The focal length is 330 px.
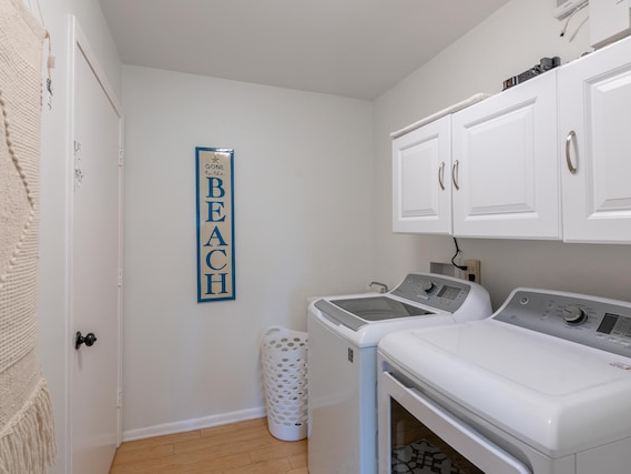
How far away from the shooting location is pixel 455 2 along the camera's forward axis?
1567 mm

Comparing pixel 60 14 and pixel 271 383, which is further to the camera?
pixel 271 383

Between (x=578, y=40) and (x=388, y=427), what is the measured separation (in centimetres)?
163

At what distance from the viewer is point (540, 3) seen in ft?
4.64

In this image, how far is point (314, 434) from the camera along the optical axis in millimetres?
1686

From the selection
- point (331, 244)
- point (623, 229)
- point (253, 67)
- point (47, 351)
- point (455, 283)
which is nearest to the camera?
point (623, 229)

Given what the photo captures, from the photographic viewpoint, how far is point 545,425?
0.63m

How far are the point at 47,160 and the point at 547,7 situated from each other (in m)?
1.99

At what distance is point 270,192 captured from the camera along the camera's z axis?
244cm

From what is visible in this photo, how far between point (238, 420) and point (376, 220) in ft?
5.91

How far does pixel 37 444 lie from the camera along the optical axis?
687mm

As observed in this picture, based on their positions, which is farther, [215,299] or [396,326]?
[215,299]

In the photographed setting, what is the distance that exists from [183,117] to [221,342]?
1.56 m

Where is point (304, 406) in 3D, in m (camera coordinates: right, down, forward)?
(-0.07, 1.10, 2.13)

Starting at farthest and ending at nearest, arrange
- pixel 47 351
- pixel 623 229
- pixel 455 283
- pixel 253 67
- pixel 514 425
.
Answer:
pixel 253 67
pixel 455 283
pixel 47 351
pixel 623 229
pixel 514 425

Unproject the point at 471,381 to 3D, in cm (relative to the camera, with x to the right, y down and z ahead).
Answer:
(38, 35, 80)

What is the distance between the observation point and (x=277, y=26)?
1.75 m

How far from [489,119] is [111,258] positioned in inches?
77.7

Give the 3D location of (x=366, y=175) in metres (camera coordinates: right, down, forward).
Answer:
(0.42, -0.50, 2.72)

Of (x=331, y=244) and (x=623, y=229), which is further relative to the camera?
(x=331, y=244)

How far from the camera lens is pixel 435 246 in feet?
6.66

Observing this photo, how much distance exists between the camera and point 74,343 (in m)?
1.25

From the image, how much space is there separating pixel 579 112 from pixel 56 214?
5.41 feet
